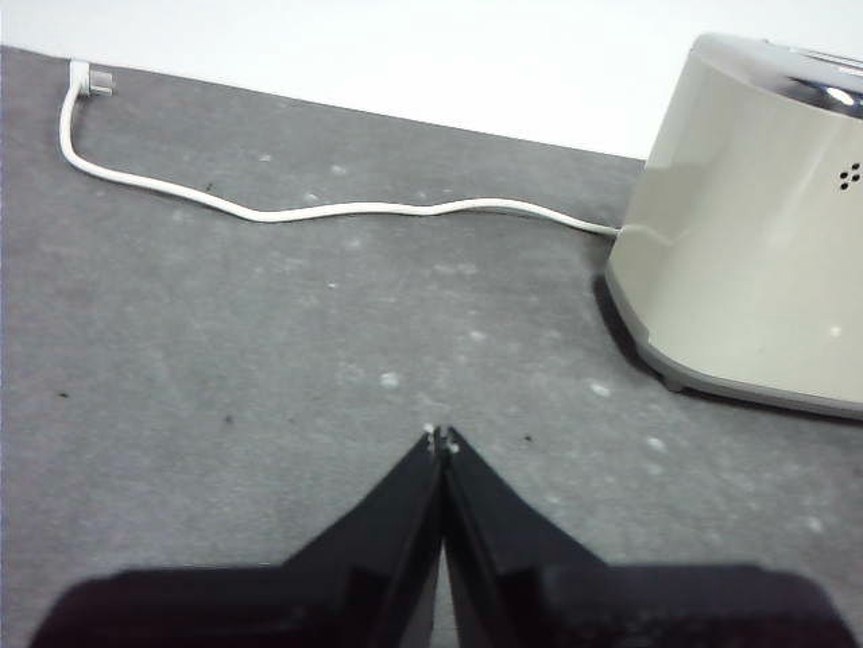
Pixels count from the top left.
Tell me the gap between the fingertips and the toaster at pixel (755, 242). Close to 241 mm.
